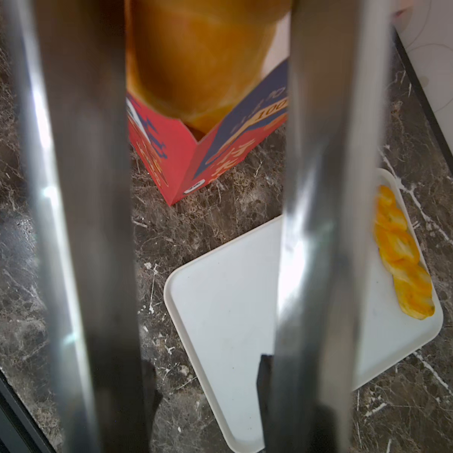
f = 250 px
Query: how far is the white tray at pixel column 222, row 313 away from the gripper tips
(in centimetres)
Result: Right now, the white tray at pixel column 222, row 313 is 27.0 cm from the gripper tips.
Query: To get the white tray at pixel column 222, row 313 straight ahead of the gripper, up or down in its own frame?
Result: In the gripper's frame, the vertical direction toward the white tray at pixel column 222, row 313 is down.
